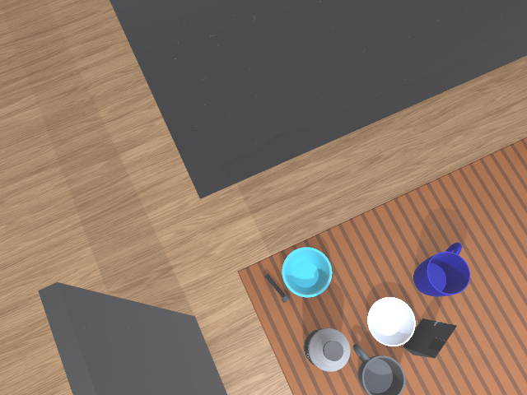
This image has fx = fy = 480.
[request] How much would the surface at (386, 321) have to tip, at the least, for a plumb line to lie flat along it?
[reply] Around 90°
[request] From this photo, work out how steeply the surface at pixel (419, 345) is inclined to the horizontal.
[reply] Around 79°
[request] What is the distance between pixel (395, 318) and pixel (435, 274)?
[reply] Around 11.4 cm
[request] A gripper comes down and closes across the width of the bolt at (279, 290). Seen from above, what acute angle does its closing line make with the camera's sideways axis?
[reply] Around 41°
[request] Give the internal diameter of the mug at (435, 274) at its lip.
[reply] Around 7.0 cm
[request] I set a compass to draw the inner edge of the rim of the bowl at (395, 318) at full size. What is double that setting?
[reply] Around 8.1 cm
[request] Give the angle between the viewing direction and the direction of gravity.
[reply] Around 16°
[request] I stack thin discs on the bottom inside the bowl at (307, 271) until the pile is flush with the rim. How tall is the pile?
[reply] Around 3.6 cm
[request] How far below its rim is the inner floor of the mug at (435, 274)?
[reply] Around 9.1 cm
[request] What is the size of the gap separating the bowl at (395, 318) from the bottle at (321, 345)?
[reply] Around 5.4 cm
